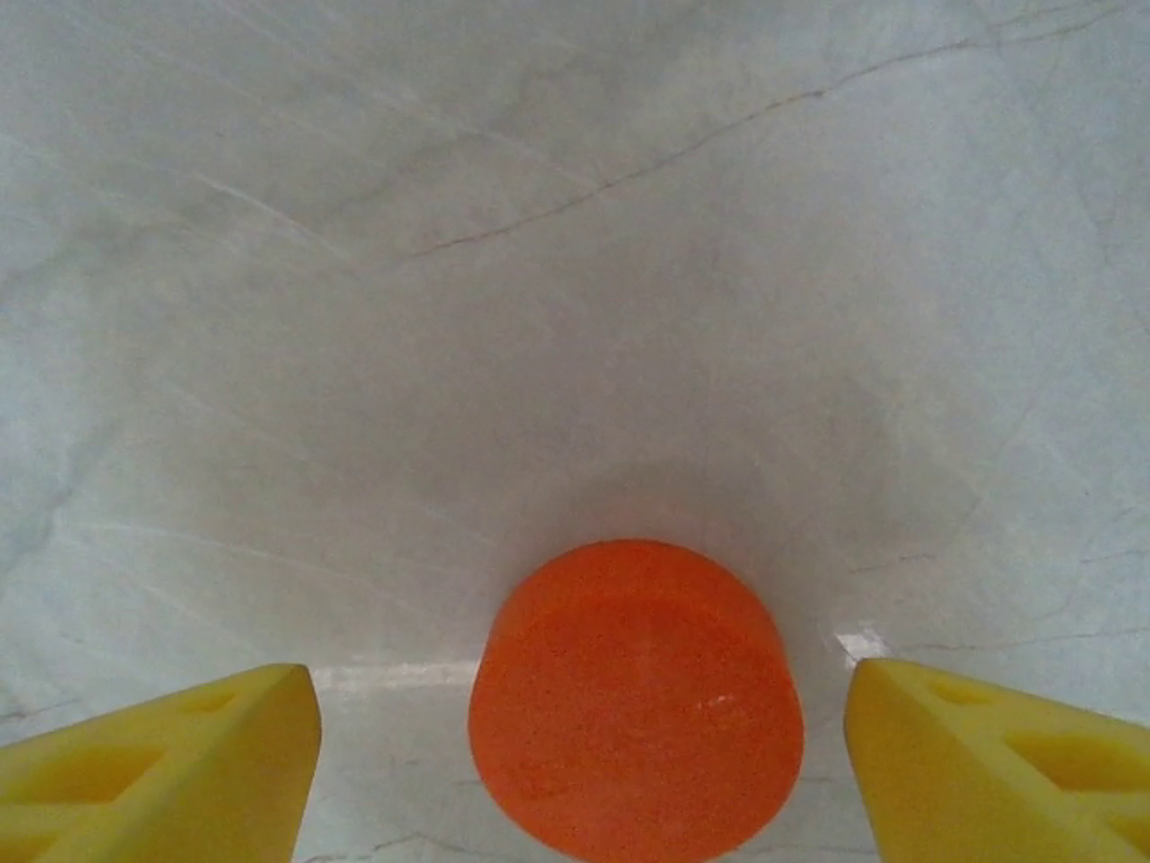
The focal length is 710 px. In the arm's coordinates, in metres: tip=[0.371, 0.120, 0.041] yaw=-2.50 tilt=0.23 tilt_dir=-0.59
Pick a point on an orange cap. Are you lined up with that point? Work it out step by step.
Orange cap: pixel (636, 723)
Where the gripper would land: (582, 660)
Gap right in the image: about 0.009 m
Gap up in the image: about -0.010 m
Image right, in the arm's axes = (cos(yaw), sin(yaw)) = (cos(-2.50), sin(-2.50)) = (-0.801, -0.598)
Image up, in the arm's axes = (-sin(yaw), cos(yaw)) = (0.598, -0.801)
Move = gap right * image right + gap up * image up = 0.009 * (-0.801, -0.598) + (-0.010) * (0.598, -0.801) = (-0.013, 0.003) m
Goal = tip + move = (0.371, 0.120) + (-0.013, 0.003) = (0.358, 0.123) m
Distance to move = sqrt((-0.013)^2 + 0.003^2) = 0.013 m
Lined up (within 0.02 m)? 0.013 < 0.02, so yes
